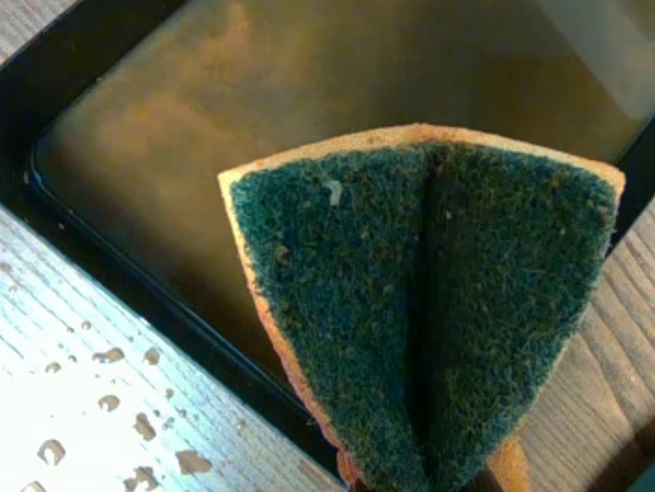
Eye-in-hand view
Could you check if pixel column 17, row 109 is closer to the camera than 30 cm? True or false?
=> True
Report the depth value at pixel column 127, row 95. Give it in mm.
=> The camera is 232 mm from pixel column 127, row 95.
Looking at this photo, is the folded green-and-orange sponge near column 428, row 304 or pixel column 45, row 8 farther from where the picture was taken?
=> Looks like pixel column 45, row 8.
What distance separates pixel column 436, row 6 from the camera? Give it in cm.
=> The depth is 25.2 cm.
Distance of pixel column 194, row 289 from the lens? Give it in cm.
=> Estimated at 23.4 cm.
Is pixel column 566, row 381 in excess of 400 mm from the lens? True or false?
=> False
